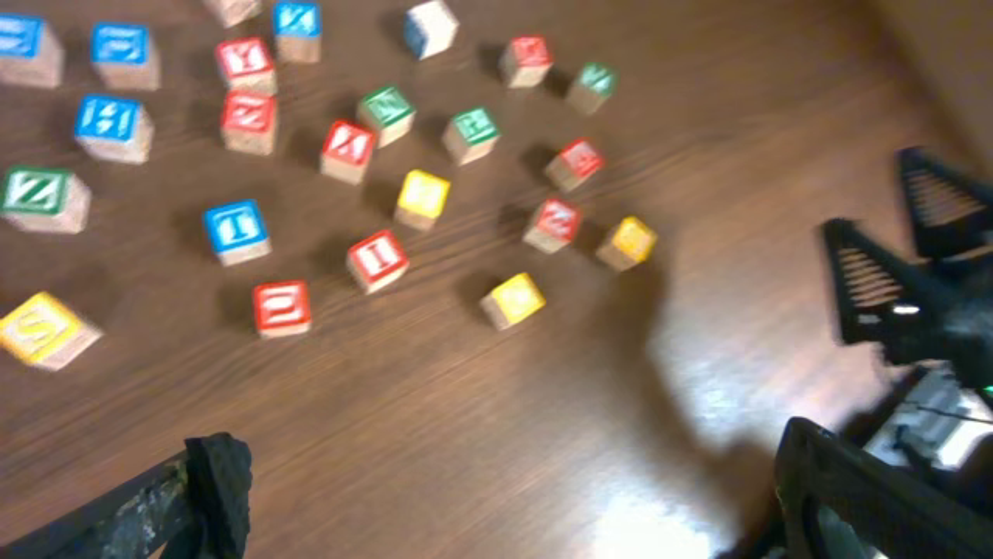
(1) What left-right shift would put the TCP in line with the block seen at (x=115, y=129)?
Solution: left 24.8 cm
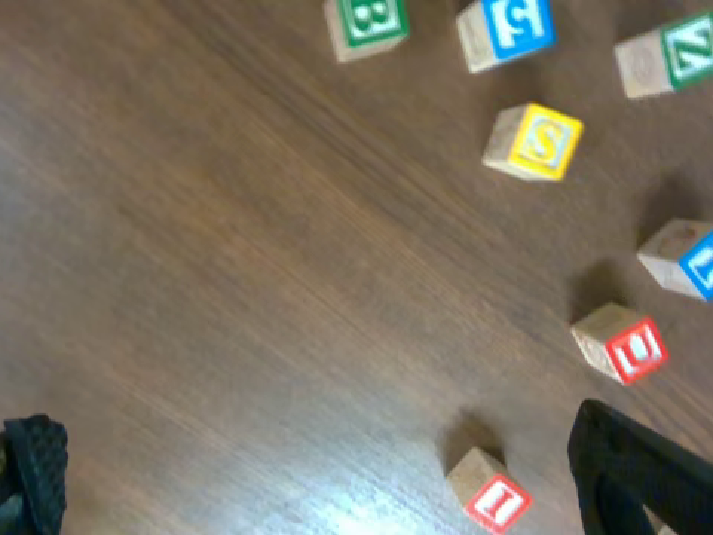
(2) What left-right shift would put the TCP in line with the block seen at (x=618, y=339)?
Solution: right 17.3 cm
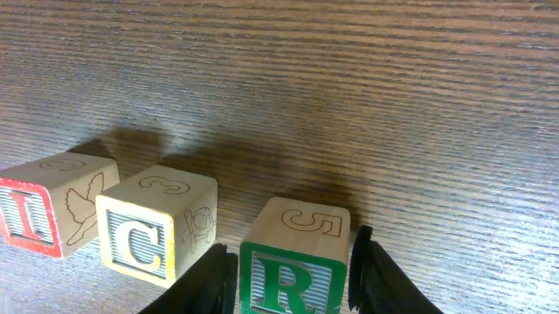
(3) What left-right shift would put the TCP in line with the block seen at (x=51, y=187)?
Solution: left 7.8 cm
